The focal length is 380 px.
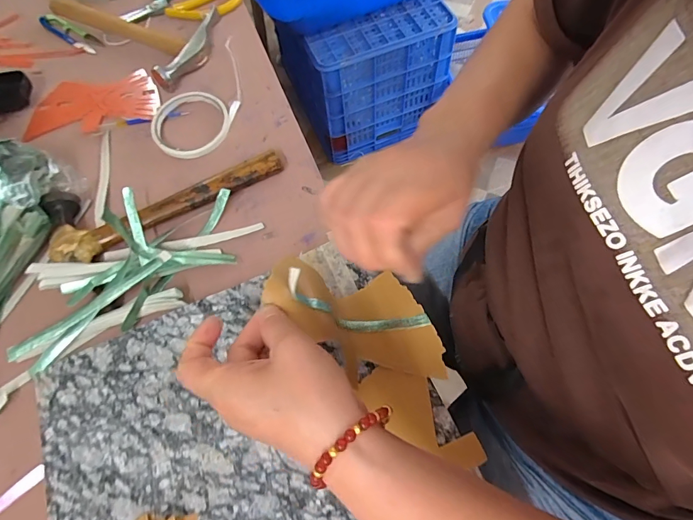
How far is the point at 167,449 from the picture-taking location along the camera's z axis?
0.970 ft

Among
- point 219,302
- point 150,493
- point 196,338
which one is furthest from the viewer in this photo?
point 219,302

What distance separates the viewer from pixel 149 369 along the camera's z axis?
32.2 centimetres

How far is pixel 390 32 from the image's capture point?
98.8cm

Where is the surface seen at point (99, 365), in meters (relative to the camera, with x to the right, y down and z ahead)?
(-0.212, 0.090, 0.325)

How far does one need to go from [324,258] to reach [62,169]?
30.9 cm

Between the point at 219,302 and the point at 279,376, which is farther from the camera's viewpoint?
the point at 219,302

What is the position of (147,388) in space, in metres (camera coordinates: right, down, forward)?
(-0.165, 0.106, 0.315)

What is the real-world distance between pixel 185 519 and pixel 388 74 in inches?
42.07

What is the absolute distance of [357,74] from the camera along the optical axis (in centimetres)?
100.1

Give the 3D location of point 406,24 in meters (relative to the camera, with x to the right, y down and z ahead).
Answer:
(0.155, -0.614, 0.992)

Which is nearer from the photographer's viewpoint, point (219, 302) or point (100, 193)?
point (219, 302)

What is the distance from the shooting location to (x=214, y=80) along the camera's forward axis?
19.27 inches

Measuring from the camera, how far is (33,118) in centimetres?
45.9

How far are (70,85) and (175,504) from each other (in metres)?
0.51

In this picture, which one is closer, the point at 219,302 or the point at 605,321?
the point at 605,321

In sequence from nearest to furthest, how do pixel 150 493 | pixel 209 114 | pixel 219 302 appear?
1. pixel 150 493
2. pixel 219 302
3. pixel 209 114

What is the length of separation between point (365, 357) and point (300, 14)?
89.0 cm

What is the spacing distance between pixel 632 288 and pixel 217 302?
30.1cm

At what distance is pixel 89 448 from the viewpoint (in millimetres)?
298

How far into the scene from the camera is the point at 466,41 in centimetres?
128.6

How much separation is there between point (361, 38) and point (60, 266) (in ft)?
3.00

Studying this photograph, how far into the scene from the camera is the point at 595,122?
199mm
